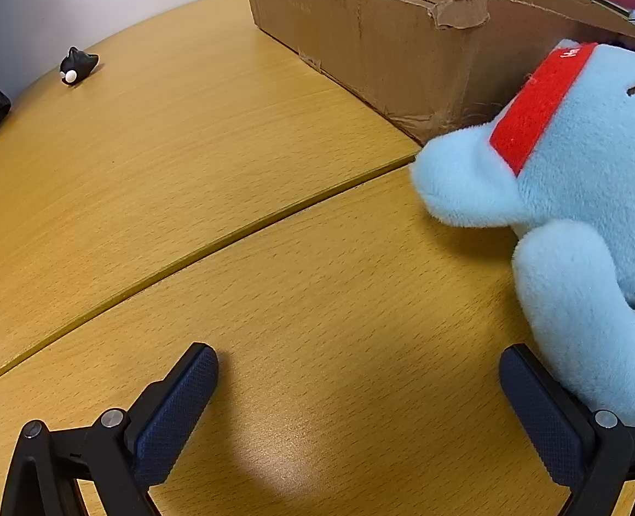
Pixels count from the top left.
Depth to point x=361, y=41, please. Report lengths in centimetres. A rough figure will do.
approximately 17 cm
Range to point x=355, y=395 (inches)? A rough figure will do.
approximately 4 in
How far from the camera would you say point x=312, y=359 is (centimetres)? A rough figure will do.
approximately 12 cm
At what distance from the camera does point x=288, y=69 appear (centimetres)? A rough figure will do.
approximately 25 cm
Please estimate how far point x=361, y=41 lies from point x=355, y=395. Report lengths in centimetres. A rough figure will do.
approximately 19 cm
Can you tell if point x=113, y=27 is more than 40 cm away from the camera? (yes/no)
yes
